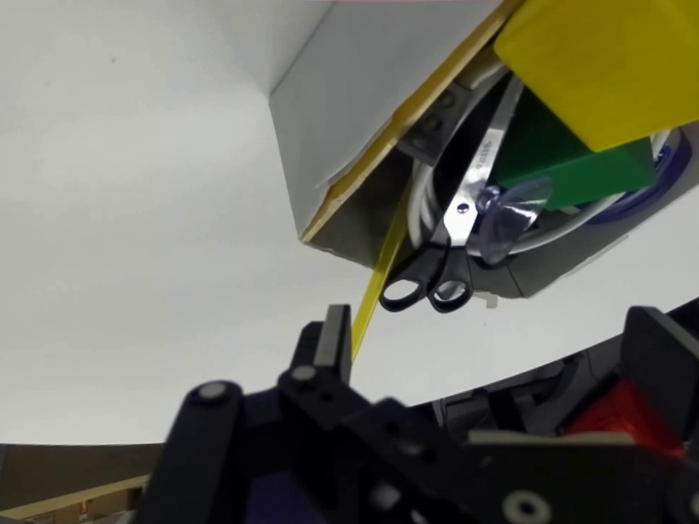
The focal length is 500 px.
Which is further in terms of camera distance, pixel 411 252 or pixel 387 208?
pixel 387 208

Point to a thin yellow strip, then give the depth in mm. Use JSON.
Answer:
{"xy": [381, 270], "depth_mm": 247}

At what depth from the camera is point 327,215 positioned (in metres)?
0.21

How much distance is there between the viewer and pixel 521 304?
553 millimetres

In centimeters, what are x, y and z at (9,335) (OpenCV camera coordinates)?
(-25.2, 5.4, 39.1)

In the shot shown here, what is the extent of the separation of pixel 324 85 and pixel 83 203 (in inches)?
6.75

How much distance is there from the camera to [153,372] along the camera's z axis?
1.604ft

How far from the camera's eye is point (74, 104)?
0.827ft

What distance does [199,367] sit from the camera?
0.50m

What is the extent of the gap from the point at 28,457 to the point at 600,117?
2174 mm

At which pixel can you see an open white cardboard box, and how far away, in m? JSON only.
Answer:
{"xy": [350, 109], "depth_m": 0.198}

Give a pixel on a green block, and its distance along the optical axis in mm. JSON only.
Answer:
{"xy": [579, 171], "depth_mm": 191}

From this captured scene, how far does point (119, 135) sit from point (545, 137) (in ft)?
0.70

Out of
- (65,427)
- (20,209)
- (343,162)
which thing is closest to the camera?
(343,162)

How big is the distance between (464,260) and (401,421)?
0.16 metres

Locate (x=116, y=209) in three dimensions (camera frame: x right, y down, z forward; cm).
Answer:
(-14.0, -3.2, 31.2)

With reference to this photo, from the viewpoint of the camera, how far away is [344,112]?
0.20 m

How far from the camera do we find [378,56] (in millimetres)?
191

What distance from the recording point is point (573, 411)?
344.5 centimetres

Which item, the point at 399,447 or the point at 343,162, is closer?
the point at 399,447

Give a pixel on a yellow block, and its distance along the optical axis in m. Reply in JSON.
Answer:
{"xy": [627, 66], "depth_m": 0.122}
